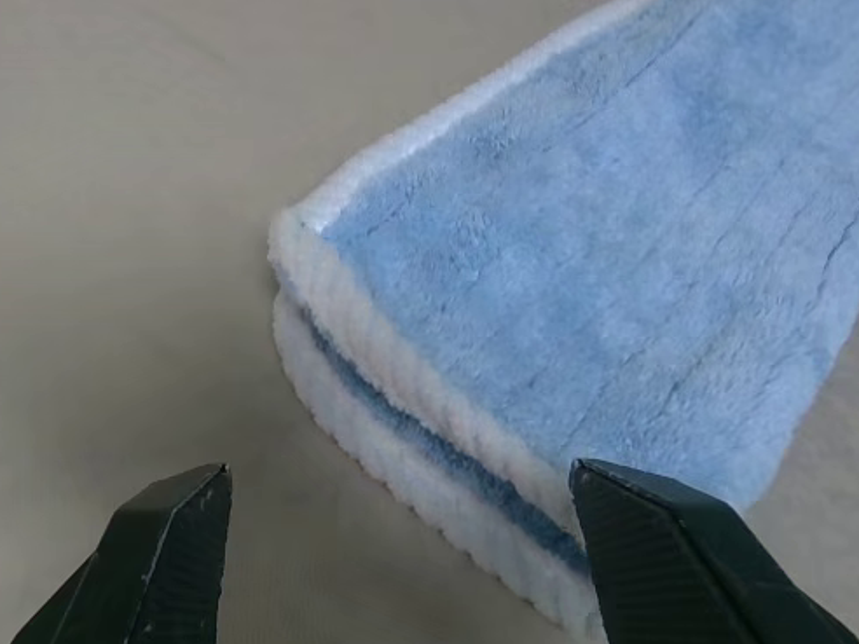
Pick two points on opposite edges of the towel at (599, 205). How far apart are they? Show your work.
Actual size ≈ 10.8 cm
Edges: (494, 74), (788, 440)
Size in pixels = √((788 − 494)² + (440 − 74)²) = 469 px
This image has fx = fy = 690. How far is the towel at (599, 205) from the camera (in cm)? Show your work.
Distance = focal length × actual size / size in pixels = 690 × 10.8 / 469 = 15.9 cm
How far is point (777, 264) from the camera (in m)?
0.15
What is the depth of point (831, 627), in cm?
6.2
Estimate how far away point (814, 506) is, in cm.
14.1
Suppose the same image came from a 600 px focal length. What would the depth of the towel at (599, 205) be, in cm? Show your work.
Distance = focal length × actual size / size in pixels = 600 × 10.8 / 469 = 13.8 cm
